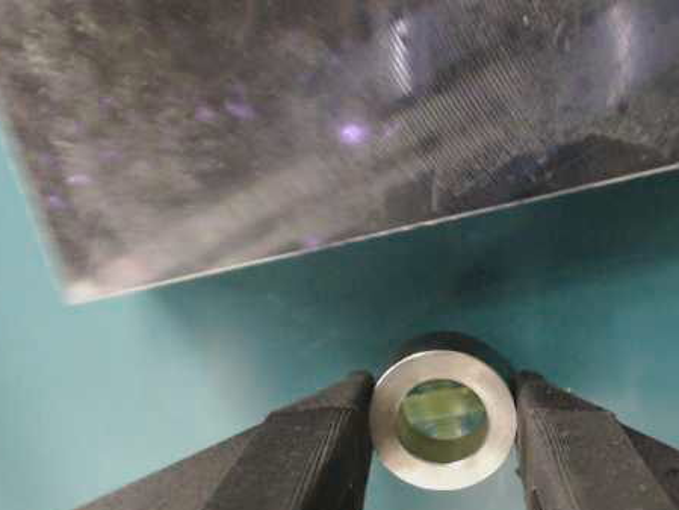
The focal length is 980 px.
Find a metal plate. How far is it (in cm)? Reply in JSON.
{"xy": [200, 136], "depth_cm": 13.5}
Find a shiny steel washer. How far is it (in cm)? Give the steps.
Pixel: (436, 363)
Edges: (443, 348), (443, 489)
Span in the image = 489 − 348 = 141 px
Physical span ≈ 2.3 cm
Depth = focal length × physical span ÷ span in the image = 980 × 2.3 ÷ 141 = 16.0 cm
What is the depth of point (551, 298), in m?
0.165
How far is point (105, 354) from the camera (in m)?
0.173
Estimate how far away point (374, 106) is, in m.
0.132
